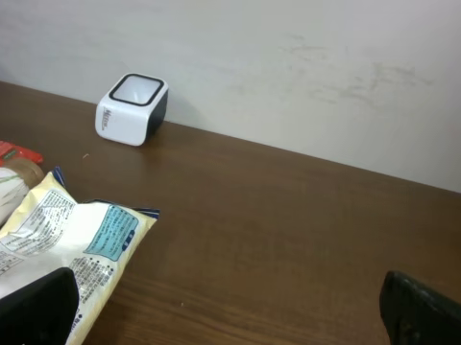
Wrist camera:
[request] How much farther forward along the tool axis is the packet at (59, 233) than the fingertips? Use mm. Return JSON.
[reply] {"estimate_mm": 164}
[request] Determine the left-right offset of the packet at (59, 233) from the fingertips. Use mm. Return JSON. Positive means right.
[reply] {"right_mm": -157}
